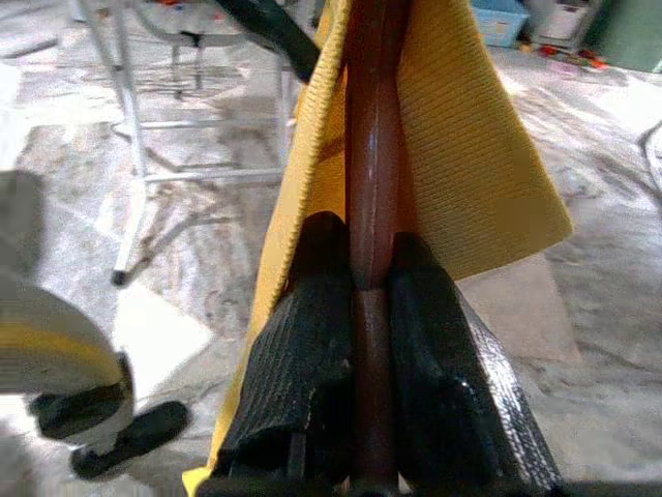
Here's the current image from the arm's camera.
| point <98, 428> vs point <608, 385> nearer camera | point <98, 428> |
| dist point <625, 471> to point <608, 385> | 17 centimeters |
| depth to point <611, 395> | 91 centimeters |
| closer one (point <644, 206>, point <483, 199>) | point <483, 199> |
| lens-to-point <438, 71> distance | 8 centimeters |
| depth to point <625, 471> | 82 centimeters |
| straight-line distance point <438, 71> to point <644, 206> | 165 centimeters |
